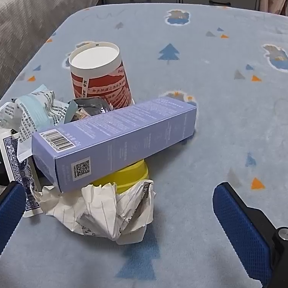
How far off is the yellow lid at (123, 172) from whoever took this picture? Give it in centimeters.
Roughly 18 cm.
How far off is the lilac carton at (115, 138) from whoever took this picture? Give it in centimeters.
Roughly 17 cm.
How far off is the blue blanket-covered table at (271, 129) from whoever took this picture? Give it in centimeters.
Roughly 23 cm.
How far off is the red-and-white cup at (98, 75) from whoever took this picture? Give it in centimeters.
Roughly 22 cm.
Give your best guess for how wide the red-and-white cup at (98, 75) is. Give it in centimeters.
Roughly 5 cm.
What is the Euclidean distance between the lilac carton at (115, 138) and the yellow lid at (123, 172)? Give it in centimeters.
Roughly 3 cm.
